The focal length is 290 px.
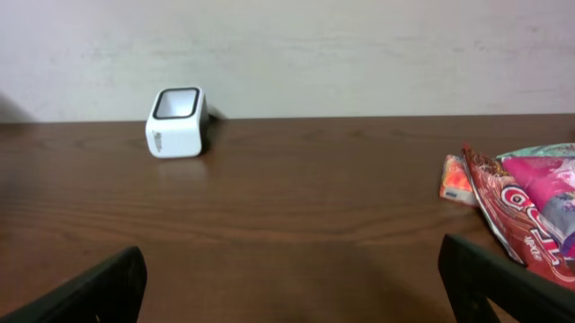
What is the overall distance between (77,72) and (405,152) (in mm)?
656

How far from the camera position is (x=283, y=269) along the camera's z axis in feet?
0.964

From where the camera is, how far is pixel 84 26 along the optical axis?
545 millimetres

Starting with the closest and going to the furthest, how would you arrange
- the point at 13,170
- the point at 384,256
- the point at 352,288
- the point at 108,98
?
the point at 352,288 → the point at 384,256 → the point at 13,170 → the point at 108,98

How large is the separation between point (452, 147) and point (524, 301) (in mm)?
484

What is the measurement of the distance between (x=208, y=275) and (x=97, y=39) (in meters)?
0.522

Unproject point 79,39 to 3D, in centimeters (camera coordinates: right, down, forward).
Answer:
(-39.6, -23.4, 55.7)

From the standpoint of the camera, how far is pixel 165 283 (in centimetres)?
28.6

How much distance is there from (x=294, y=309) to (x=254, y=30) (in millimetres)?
464

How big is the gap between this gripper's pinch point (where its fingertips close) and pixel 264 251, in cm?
23.1

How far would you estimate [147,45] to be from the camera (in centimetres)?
55.5

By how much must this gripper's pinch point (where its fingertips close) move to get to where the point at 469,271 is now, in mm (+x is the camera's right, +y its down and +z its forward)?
(51, -4, -16)

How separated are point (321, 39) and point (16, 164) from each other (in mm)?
581

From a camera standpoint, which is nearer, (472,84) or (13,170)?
(13,170)

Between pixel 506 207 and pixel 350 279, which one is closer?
pixel 350 279

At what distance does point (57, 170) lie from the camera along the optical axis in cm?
47.9

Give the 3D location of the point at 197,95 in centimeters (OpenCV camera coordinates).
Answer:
(-15.5, -11.4, 51.4)

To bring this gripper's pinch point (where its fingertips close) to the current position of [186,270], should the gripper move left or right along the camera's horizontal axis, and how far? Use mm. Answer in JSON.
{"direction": "left", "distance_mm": 101}

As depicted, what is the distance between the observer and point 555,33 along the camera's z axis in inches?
19.94

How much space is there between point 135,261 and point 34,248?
350 mm

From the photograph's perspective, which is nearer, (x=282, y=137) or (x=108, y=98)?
(x=282, y=137)

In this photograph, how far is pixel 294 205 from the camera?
1.246ft

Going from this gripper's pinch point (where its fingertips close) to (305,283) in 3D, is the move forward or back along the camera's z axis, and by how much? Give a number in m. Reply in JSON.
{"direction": "forward", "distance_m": 0.184}

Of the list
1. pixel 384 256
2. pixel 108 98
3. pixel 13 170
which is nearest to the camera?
pixel 384 256

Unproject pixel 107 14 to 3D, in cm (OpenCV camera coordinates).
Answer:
(-32.6, -26.8, 53.0)

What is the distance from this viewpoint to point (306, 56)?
54.9 cm

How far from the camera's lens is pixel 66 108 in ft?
2.094
